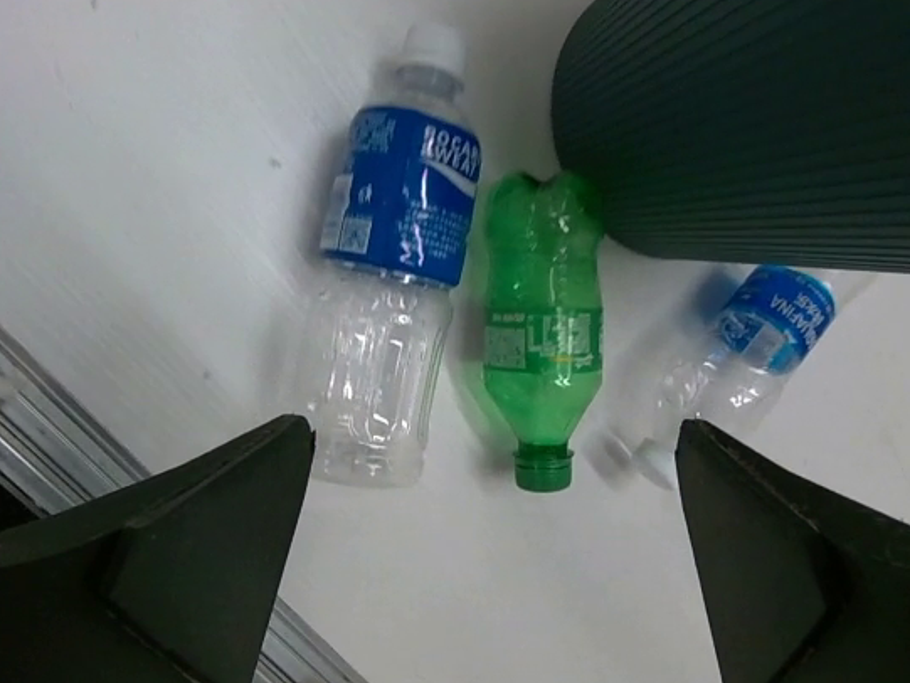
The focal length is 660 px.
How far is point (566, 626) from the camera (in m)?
0.40
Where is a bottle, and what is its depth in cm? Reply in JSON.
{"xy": [544, 229], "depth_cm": 31.7}
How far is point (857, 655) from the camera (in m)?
0.07
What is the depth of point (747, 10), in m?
0.21
